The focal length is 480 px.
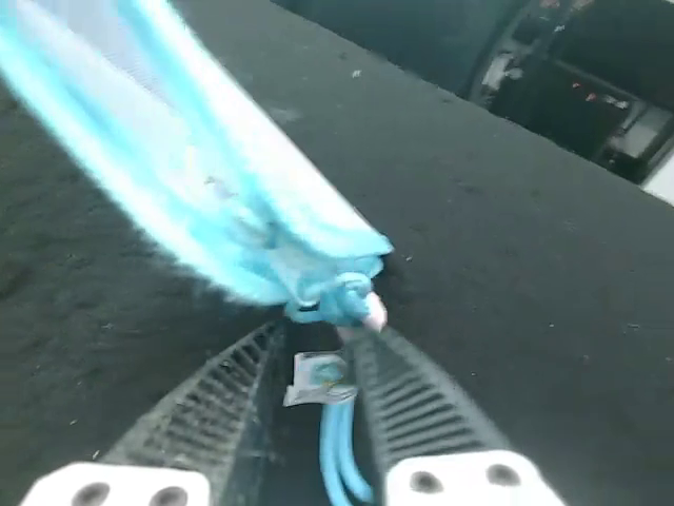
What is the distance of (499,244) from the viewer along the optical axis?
11.92 inches

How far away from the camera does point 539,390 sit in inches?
9.27

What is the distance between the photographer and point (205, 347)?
21.8 cm

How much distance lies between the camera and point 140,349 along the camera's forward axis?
212mm

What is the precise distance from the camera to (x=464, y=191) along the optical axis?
333 millimetres

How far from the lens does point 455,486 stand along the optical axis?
7.6 cm

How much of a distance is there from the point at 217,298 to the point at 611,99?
1.49 meters

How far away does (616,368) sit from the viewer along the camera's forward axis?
25.3cm

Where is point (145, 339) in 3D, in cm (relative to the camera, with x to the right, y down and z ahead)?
(-8.3, 4.1, 21.5)

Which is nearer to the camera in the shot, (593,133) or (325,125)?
(325,125)

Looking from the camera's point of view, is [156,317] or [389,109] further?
[389,109]

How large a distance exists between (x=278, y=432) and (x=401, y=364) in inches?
4.12

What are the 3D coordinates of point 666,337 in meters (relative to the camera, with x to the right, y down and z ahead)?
(0.193, 0.052, 0.274)

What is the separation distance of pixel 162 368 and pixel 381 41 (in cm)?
59.7

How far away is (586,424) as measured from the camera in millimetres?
227

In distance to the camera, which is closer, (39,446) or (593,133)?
(39,446)

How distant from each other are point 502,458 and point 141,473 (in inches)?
2.31
